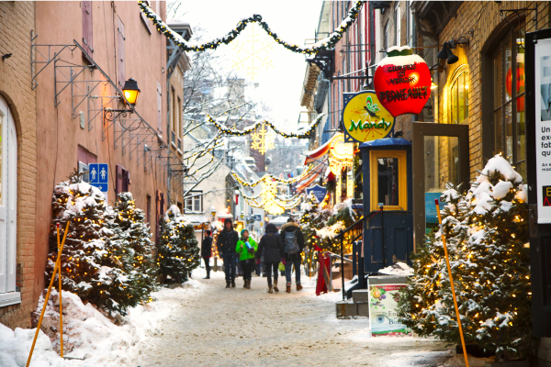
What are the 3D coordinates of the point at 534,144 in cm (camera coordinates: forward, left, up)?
(541, -211, 32)

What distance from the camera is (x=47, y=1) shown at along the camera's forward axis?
9.33 meters

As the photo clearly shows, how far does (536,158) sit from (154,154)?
1594 centimetres

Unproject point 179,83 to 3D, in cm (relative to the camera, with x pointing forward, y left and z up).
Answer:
(2623, 378, 396)

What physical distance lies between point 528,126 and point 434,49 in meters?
6.30

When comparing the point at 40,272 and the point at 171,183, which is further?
the point at 171,183

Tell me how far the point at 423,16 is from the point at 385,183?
3.09 m

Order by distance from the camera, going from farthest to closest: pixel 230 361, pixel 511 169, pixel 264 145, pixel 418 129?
pixel 264 145, pixel 418 129, pixel 230 361, pixel 511 169

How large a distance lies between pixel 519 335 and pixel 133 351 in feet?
14.7

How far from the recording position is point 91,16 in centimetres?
1219

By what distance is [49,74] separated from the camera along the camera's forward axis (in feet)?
30.8

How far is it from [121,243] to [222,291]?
8.69m

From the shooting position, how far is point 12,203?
7824 mm

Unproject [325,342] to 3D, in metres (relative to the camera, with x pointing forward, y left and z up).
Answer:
(8.72, -0.66, -2.09)

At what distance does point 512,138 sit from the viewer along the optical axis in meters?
8.05

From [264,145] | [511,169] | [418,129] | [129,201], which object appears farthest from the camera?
[264,145]

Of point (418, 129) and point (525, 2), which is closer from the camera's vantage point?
point (525, 2)

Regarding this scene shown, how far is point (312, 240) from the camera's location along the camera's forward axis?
22609mm

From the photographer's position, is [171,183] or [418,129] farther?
[171,183]

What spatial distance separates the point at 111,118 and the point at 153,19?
3.01m

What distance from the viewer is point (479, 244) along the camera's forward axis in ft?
19.9

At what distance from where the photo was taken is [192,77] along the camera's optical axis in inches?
1192

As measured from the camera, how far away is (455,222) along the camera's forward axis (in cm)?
671
